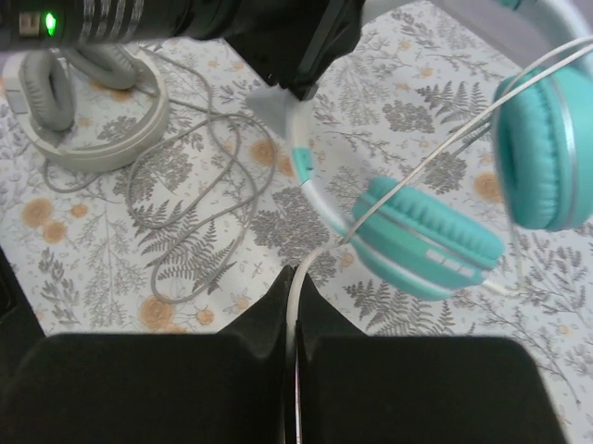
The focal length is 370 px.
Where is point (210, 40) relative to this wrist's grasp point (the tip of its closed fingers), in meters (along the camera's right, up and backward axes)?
(-0.031, 0.089, 0.014)

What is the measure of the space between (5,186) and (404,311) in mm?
536

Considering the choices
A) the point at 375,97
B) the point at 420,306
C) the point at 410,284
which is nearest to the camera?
the point at 410,284

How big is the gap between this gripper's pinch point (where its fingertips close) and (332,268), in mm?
278

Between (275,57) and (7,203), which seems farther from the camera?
(7,203)

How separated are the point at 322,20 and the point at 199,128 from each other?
38.4 cm

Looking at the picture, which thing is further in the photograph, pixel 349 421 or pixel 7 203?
pixel 7 203

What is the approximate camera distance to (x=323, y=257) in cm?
42.7

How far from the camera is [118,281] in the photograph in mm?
427

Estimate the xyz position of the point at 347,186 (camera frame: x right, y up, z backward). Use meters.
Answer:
(0.064, 0.050, -0.459)

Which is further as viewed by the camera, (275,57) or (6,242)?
(6,242)

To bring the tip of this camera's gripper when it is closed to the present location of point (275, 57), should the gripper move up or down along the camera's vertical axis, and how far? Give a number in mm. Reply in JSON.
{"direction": "up", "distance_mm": 97}

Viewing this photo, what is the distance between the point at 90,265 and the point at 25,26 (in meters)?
0.41

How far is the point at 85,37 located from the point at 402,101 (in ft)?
1.54

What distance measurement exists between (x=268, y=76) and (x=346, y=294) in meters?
0.29

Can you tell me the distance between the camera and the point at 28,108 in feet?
1.44

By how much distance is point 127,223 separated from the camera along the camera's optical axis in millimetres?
454

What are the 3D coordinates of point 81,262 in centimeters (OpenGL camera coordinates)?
(-26.2, -4.4, -43.8)

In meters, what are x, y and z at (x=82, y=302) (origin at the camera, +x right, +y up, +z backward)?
(-0.249, -0.089, -0.420)

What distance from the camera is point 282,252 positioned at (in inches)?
16.98

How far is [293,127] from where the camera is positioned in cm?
22.4

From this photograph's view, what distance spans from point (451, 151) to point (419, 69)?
0.14 metres

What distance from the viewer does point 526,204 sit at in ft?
0.63

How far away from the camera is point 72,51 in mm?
487

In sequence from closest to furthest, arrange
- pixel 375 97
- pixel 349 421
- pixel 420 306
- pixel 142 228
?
pixel 349 421 < pixel 420 306 < pixel 142 228 < pixel 375 97

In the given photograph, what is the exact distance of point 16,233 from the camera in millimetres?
455

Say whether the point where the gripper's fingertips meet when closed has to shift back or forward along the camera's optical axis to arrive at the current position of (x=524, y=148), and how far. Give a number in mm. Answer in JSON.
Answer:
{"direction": "forward", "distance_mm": 32}
